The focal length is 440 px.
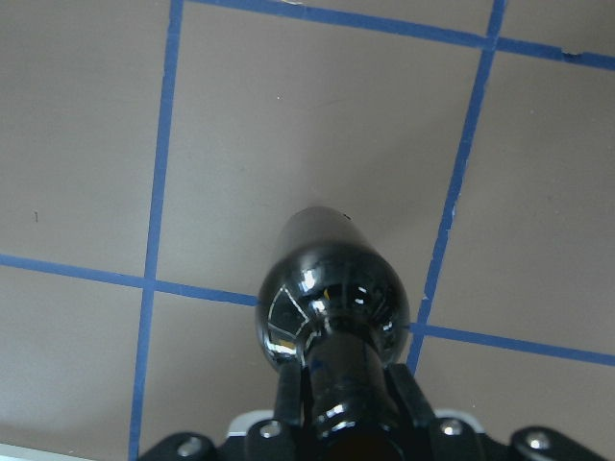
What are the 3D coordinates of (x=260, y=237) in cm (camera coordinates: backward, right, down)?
(-37.7, -4.3, 0.7)

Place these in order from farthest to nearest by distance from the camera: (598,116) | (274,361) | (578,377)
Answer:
1. (578,377)
2. (598,116)
3. (274,361)

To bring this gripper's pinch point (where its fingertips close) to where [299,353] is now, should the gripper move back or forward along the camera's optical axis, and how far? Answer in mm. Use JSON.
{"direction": "forward", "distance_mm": 31}

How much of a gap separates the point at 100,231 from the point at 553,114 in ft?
1.258

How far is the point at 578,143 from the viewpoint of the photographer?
350mm

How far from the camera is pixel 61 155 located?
0.369m

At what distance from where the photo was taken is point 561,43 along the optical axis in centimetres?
33.5

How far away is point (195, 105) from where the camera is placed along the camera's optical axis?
14.02 inches

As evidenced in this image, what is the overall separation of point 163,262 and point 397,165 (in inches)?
8.45

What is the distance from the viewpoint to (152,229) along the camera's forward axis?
37.9 centimetres

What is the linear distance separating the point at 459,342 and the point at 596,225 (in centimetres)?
14.8

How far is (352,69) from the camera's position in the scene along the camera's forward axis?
0.345 meters

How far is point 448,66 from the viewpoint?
0.342 metres

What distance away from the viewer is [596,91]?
13.44 inches

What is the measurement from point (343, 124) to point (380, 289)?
0.619ft

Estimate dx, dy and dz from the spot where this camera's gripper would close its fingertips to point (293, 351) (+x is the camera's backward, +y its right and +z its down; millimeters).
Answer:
(-36, -20, -4)

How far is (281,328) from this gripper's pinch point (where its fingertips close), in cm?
5.0

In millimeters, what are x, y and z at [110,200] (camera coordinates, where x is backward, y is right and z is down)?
(-376, -170, -25)

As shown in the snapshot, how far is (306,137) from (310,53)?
0.064m

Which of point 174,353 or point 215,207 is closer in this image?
point 215,207

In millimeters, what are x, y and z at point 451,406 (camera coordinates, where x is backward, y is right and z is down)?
(-403, 126, 161)

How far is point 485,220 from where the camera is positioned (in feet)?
1.201

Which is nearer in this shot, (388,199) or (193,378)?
(388,199)

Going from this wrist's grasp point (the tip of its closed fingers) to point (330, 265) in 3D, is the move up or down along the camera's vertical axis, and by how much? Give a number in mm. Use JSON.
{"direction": "up", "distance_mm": 42}

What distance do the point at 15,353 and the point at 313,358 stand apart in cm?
37.6

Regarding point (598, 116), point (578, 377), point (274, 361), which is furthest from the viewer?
point (578, 377)

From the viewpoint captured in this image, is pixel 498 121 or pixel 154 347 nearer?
pixel 498 121
